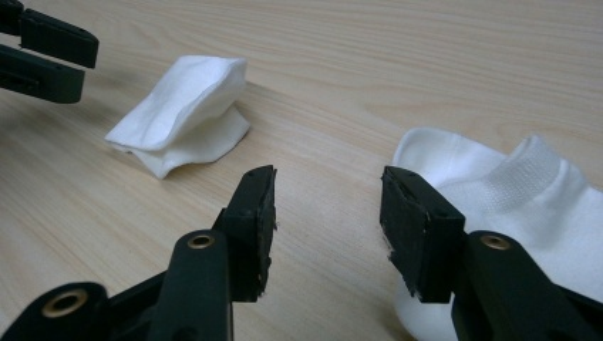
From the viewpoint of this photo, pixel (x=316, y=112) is 20.1 centimeters away.
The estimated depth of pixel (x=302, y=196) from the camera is 16.5 centimeters.
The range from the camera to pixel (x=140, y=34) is 29.7 centimeters.
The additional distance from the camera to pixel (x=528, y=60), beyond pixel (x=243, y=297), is 12.7 centimeters.
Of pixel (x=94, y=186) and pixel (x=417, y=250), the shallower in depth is pixel (x=417, y=250).
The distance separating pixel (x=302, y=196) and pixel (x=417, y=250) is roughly 9.6 centimeters.
